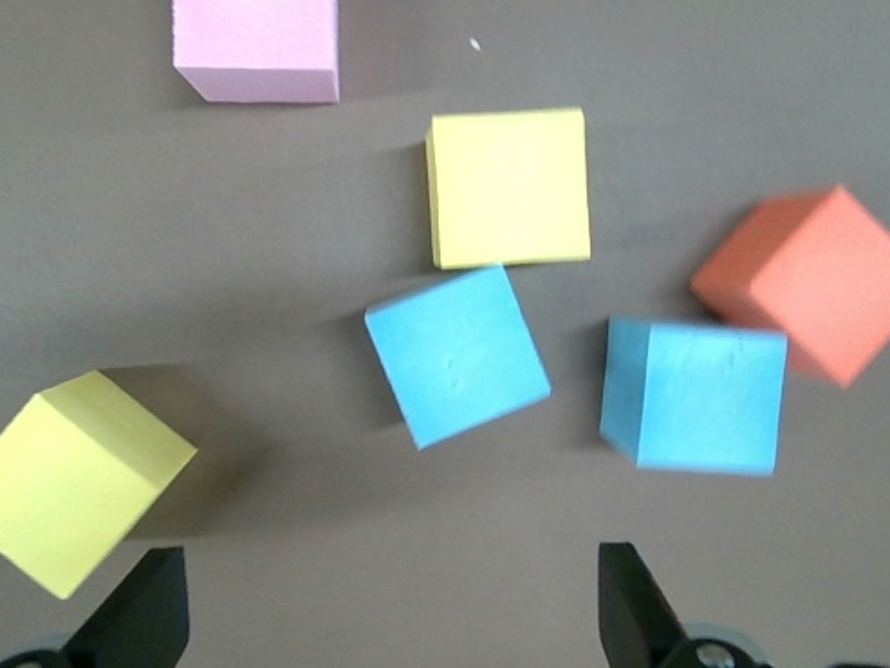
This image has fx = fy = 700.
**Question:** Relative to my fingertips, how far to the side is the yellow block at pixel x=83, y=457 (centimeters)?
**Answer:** 13cm to the left to line up with the yellow block at pixel x=83, y=457.

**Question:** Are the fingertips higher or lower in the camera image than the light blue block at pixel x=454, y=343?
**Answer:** The fingertips are lower in the camera image.

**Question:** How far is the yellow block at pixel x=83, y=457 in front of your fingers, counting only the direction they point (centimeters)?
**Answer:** Looks like 11cm.

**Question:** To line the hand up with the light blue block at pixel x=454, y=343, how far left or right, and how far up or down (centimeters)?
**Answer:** The offset is 2cm to the right and 3cm up.

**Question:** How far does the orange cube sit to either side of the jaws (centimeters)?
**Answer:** About 17cm to the right.

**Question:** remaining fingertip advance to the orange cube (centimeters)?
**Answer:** The orange cube: 13cm.

